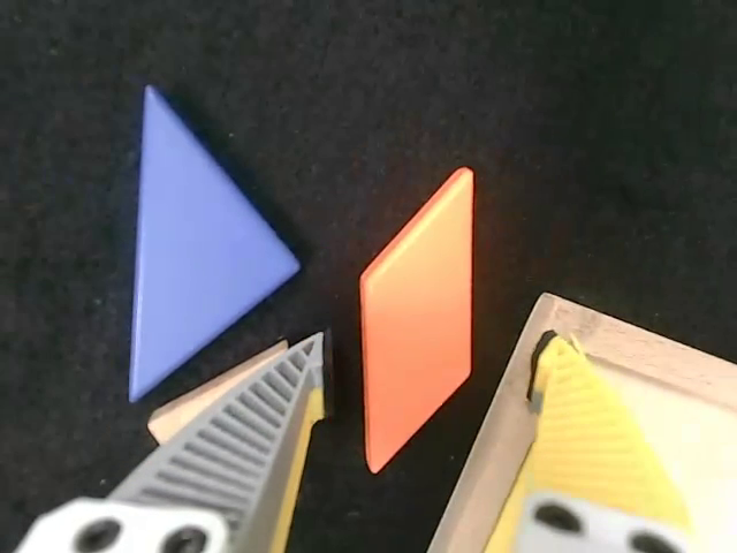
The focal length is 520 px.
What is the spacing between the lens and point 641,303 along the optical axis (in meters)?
0.129

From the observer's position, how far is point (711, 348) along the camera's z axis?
134 millimetres

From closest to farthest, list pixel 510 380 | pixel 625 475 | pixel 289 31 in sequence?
pixel 625 475, pixel 289 31, pixel 510 380

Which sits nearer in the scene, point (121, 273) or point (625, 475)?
point (625, 475)

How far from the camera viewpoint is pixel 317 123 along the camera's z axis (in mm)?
112

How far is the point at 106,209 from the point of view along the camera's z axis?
109mm

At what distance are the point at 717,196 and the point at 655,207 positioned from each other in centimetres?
1.6

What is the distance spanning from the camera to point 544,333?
124mm

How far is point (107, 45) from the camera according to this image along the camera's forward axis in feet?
0.341

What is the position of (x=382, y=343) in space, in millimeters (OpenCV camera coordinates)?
(6, 17, 121)

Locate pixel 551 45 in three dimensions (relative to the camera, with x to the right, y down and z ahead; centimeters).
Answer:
(4.2, -4.9, 11.5)

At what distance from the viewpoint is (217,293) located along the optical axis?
107 mm

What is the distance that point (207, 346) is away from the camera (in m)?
0.117

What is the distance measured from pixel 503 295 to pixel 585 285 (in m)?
0.021

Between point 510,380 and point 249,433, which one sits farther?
point 510,380

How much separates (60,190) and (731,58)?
152mm

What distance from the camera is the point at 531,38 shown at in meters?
0.114

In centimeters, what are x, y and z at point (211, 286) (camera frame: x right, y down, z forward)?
(-2.9, 0.3, 10.6)

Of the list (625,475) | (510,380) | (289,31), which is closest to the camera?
(625,475)

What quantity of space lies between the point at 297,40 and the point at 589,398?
0.092 m

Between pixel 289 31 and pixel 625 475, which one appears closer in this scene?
pixel 625 475

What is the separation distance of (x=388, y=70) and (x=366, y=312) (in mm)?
53

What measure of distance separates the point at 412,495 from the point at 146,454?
0.064 m
